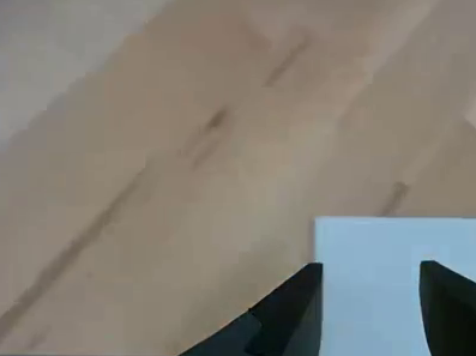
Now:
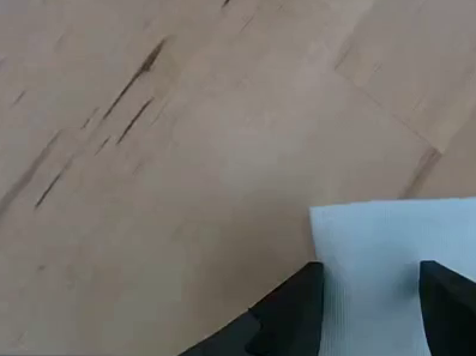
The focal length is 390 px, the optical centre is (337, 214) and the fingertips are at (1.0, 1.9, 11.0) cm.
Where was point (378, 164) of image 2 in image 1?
[363, 193]
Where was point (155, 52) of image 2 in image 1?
[220, 113]
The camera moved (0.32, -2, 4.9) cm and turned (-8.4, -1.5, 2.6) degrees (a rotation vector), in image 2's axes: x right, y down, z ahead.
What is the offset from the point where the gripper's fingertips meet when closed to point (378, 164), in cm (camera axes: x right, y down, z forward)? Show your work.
Match in image 1: (363, 193)
Lens distortion: small
Corrected for the turn = (363, 193) rotated by (8.4, 1.5, -2.6) degrees = (372, 133)
Parallax in y = 133 - 164 = -31 px
Pixels from centre = 133 - 214 = -81 px
Depth = (focal length × move down - pixels from centre × move ahead) / parallax = (390 × (-2) - (-81) × 4.9) / (-31) = (-780 - (-396.9)) / (-31) = -383.1 / (-31) = 12.4 cm
Right of the camera = (x - centre x) × depth / focal length = (378 - 337) × 12.4 / 390 = 1.3 cm
Down from the camera = (y - centre y) × depth / focal length = (164 - 214) × 12.4 / 390 = -1.6 cm
From the fingertips = (right, down, depth) - fingertips = (1.3, -1.6, 12.4) - (1.0, 1.9, 11.0) = (0.3, -3.5, 1.4) cm
Is that point where the fingertips would close? no
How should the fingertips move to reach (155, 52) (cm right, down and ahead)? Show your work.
Match in image 1: (220, 113)
Lens distortion: small
Corrected for the turn = (220, 113) rotated by (8.4, 1.5, -2.6) degrees = (220, 56)
Parallax in x = 220 - 155 = 65 px
Pixels from centre = 220 - 337 = -117 px
Depth = (focal length × move right - pixels from centre × move ahead) / parallax = (390 × 0.32 - (-117) × 4.9) / 65 = (124.8 - (-573.3)) / 65 = 698.1 / 65 = 10.7 cm
Right of the camera = (x - centre x) × depth / focal length = (155 - 337) × 10.7 / 390 = -5.0 cm
Down from the camera = (y - centre y) × depth / focal length = (52 - 214) × 10.7 / 390 = -4.4 cm
From the fingertips = (right, down, depth) - fingertips = (-5.0, -4.4, 10.7) - (1.0, 1.9, 11.0) = (-6.0, -6.3, -0.3) cm
Is that point where the fingertips would close? no
